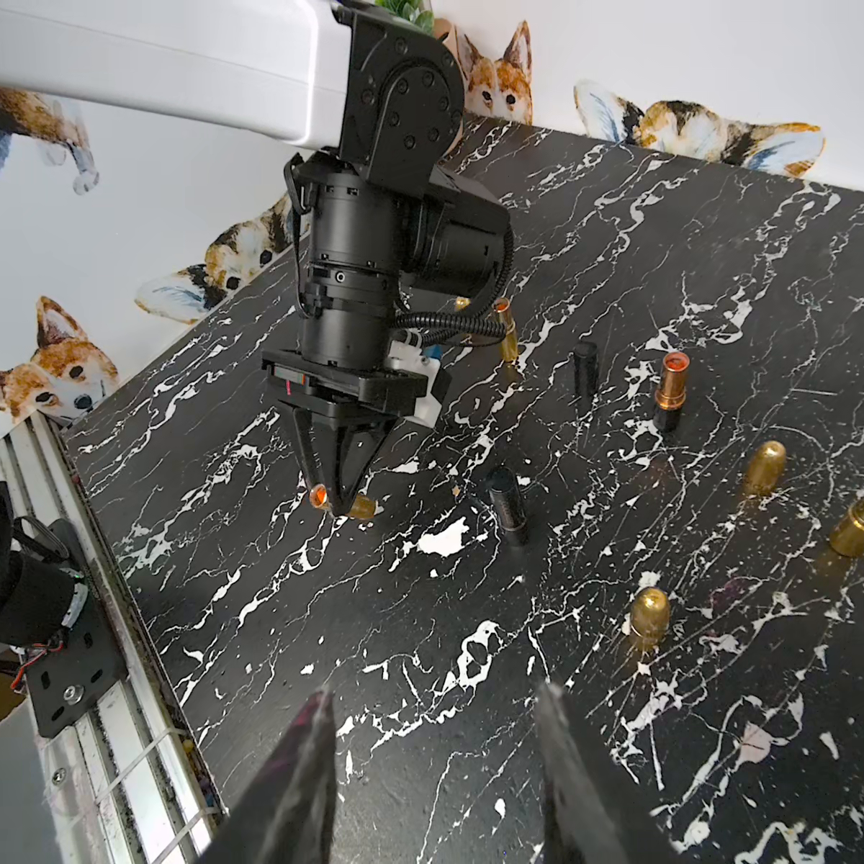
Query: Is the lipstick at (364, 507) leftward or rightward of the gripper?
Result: left
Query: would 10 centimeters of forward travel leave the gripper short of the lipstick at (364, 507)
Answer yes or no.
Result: yes
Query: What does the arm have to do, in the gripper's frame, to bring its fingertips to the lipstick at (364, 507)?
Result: left: 5.7 centimeters, down: 11.2 centimeters and forward: 23.0 centimeters
